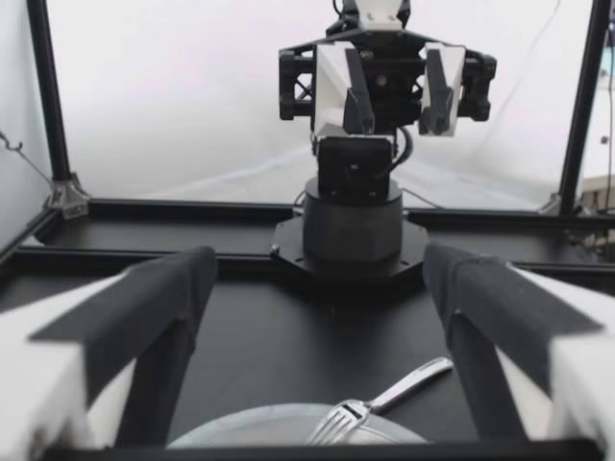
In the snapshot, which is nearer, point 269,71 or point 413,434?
point 413,434

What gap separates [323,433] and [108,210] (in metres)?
0.562

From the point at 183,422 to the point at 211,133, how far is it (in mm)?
542

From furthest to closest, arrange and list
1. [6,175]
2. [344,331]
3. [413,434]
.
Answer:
1. [6,175]
2. [344,331]
3. [413,434]

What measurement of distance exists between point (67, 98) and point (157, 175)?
170 mm

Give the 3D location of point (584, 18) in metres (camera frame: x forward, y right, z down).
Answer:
(0.838, 0.353, -0.287)

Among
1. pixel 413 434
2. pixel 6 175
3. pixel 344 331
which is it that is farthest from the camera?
pixel 6 175

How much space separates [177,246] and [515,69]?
546 millimetres

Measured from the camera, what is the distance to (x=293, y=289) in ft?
2.346

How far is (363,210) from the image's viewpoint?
69.9cm

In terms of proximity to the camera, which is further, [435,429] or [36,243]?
[36,243]

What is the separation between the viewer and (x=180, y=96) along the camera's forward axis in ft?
3.024

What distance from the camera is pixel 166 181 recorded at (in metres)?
0.974

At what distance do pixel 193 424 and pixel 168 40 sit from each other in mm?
585

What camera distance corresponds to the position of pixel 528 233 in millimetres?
869

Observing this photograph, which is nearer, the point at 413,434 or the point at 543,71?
the point at 413,434

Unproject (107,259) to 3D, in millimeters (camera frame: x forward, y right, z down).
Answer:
(760, -272, 40)

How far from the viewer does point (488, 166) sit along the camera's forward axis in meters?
0.971

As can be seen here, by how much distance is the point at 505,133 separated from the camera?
941 millimetres

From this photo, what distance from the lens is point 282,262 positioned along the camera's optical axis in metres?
0.744

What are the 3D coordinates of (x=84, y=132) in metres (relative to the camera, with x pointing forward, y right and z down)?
(0.918, -0.363, -0.143)

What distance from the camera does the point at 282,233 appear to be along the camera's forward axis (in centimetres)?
79.7

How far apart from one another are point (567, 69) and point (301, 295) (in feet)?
1.676
